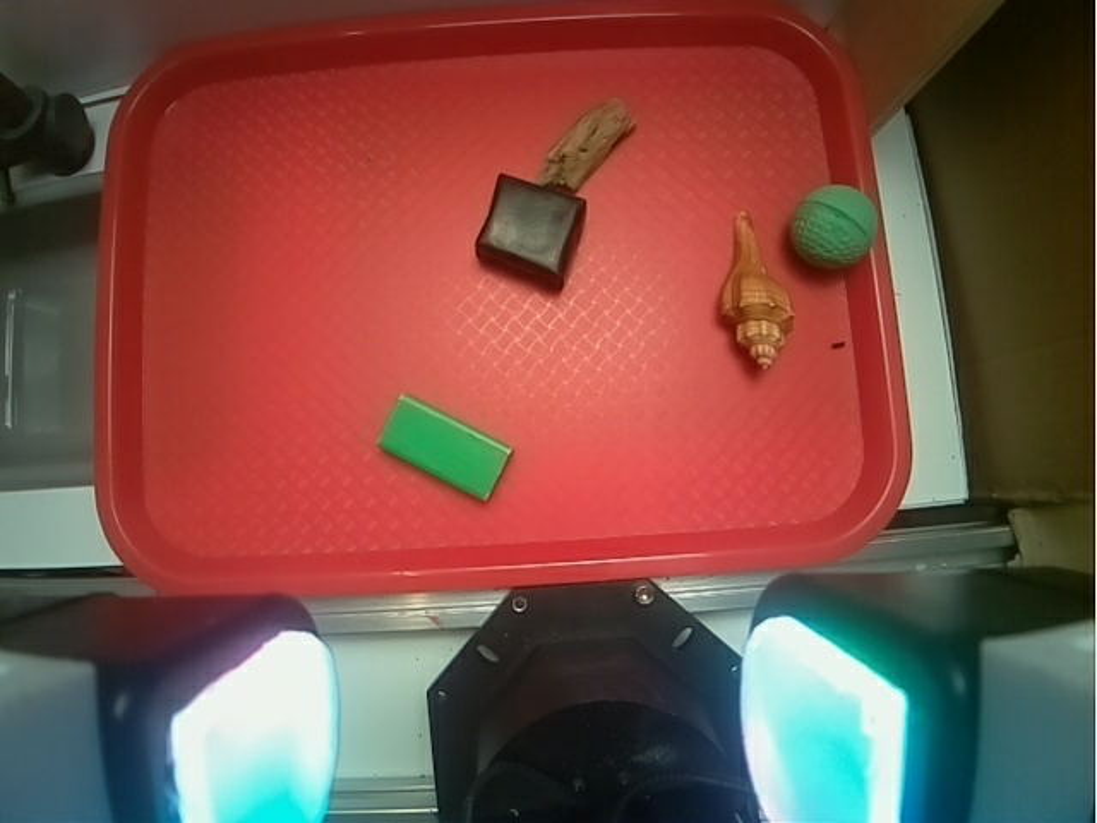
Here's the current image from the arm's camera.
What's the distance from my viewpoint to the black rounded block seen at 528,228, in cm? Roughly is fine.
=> 28
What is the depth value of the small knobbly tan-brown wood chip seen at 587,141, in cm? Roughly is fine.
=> 29
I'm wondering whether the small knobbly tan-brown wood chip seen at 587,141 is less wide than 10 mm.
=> no
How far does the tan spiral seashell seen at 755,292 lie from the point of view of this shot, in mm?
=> 270
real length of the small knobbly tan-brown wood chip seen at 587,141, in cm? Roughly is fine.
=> 6
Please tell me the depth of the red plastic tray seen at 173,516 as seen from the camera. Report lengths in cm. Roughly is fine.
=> 29
